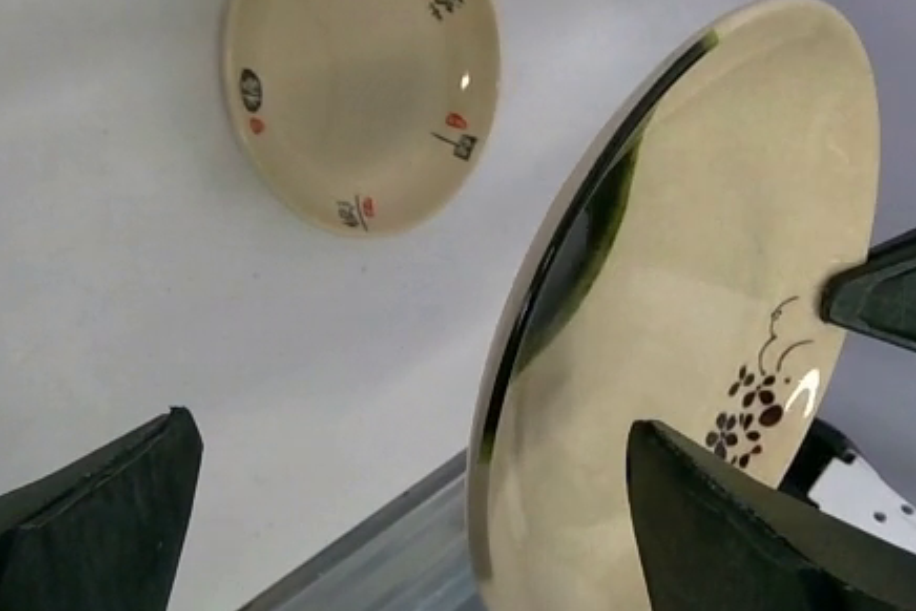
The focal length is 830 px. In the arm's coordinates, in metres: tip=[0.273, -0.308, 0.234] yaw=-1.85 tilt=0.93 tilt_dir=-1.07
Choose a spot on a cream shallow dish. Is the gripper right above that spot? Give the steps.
Cream shallow dish: pixel (685, 250)
Going straight down, the gripper lands at: (409, 432)
Gap right in the picture ≈ 0.081 m
Gap up in the picture ≈ 0.024 m
Picture right, in the arm's axes = (cos(yaw), sin(yaw)) = (cos(-1.85), sin(-1.85)) = (-0.276, -0.961)
Picture up, in the arm's axes = (-sin(yaw), cos(yaw)) = (0.961, -0.276)
Move = gap right × picture right + gap up × picture up = 0.081 × (-0.276, -0.961) + 0.024 × (0.961, -0.276) = (0.001, -0.084) m
New position = tip + move = (0.273, -0.308) + (0.001, -0.084) = (0.274, -0.392) m
Distance to move = √(0.001² + (-0.084)²) = 0.084 m
Lined up (within 0.02 m)? 0.084 ≥ 0.02, so no
